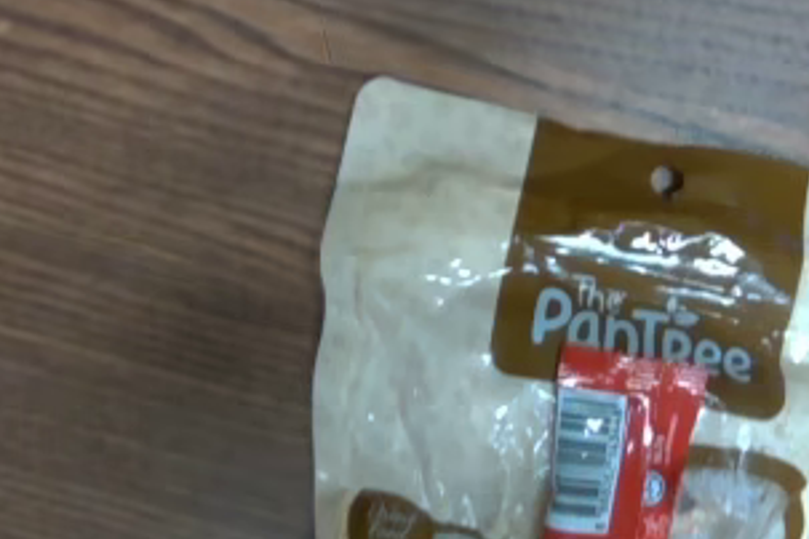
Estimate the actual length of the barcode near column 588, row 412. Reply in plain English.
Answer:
3.2 centimeters or so.
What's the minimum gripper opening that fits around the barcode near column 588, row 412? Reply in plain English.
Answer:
I'd estimate 1.5 centimeters.
